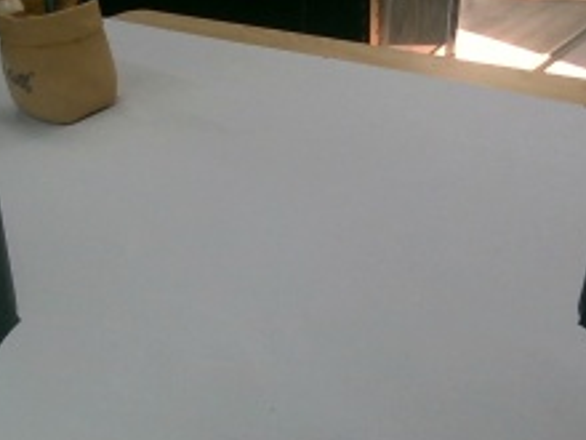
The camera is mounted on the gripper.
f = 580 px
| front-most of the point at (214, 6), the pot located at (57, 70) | The pot located at (57, 70) |
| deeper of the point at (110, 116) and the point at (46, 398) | The point at (110, 116) |
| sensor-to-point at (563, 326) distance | 21 cm |
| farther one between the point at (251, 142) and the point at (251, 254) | The point at (251, 142) |
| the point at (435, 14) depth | 196 cm |
